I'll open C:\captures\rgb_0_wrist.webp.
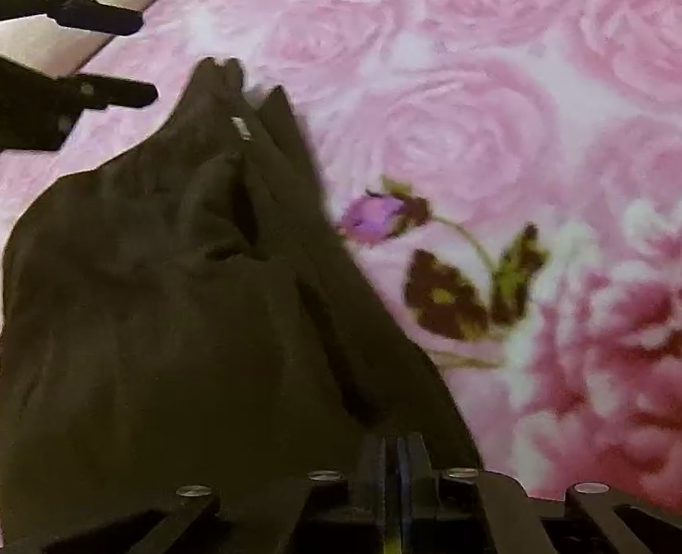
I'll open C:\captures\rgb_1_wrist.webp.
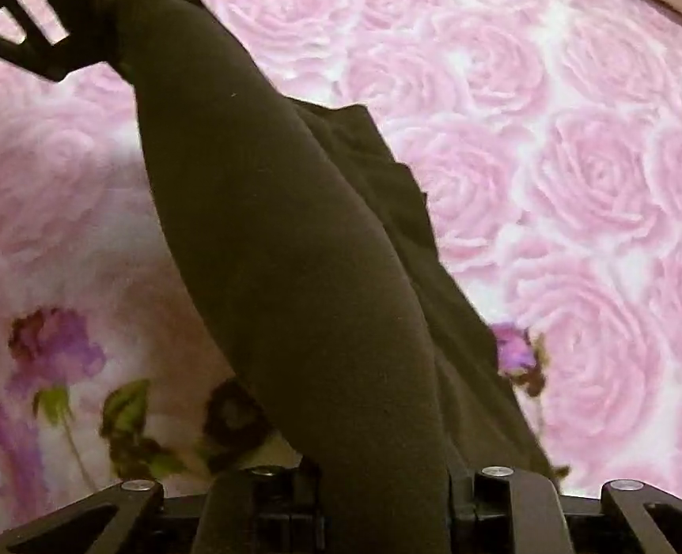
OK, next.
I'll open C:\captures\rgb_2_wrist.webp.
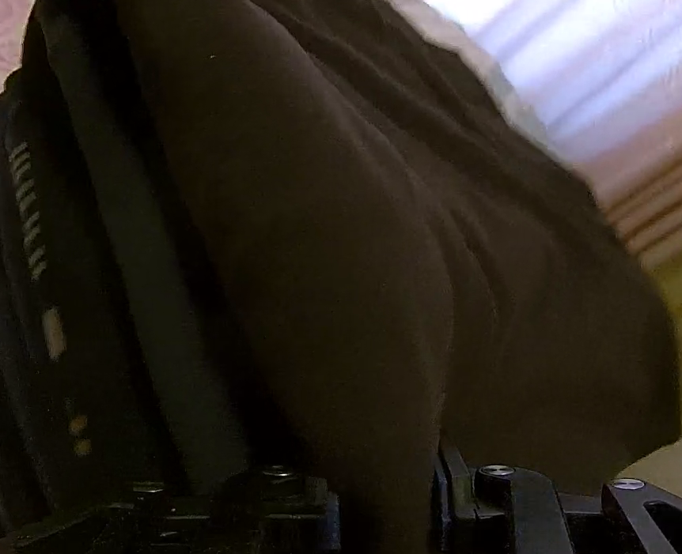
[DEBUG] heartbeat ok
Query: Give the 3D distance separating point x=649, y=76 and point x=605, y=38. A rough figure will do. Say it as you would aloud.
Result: sixteen centimetres
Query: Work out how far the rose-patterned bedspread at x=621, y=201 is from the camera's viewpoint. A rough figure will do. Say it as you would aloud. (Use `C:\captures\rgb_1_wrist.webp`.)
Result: forty-two centimetres
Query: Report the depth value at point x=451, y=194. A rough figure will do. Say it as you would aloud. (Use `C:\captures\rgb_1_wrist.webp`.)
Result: forty centimetres
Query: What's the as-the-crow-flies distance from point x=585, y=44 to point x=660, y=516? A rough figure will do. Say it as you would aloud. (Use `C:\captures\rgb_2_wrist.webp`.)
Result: one hundred sixty-nine centimetres
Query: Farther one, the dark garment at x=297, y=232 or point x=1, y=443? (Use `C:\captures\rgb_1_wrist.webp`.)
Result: point x=1, y=443
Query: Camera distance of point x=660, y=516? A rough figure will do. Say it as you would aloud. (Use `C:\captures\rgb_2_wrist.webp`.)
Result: eight centimetres
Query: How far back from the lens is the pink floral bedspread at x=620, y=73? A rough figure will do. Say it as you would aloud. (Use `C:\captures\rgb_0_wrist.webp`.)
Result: twenty-seven centimetres
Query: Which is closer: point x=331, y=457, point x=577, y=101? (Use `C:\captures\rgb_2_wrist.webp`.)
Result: point x=331, y=457
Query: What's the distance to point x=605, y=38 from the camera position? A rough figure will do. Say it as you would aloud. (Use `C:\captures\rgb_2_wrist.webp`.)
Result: one hundred forty-five centimetres
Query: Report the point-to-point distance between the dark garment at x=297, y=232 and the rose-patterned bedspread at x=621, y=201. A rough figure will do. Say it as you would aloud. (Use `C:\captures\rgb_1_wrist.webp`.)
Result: thirty-eight centimetres
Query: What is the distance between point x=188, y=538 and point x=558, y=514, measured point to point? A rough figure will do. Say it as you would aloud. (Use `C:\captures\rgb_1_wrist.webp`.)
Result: six centimetres
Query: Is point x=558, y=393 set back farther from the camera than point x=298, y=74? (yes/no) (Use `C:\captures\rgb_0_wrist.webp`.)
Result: no
